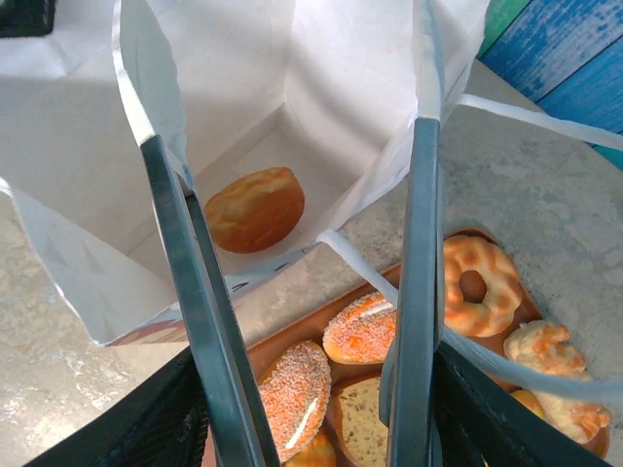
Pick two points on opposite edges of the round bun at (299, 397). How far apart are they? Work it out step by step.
Actual size ≈ 7.4 cm
Edges: (285, 350), (312, 439)
Apparent size = √((312 − 285)² + (439 − 350)²) = 93 px
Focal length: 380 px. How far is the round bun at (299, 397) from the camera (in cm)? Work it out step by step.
Distance = focal length × actual size / apparent size = 380 × 7.4 / 93 = 30.2 cm
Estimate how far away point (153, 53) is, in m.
0.146
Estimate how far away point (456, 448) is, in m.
0.078
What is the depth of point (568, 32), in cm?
41.9
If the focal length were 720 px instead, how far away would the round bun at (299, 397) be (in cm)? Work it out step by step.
Distance = focal length × actual size / apparent size = 720 × 7.4 / 93 = 57.3 cm
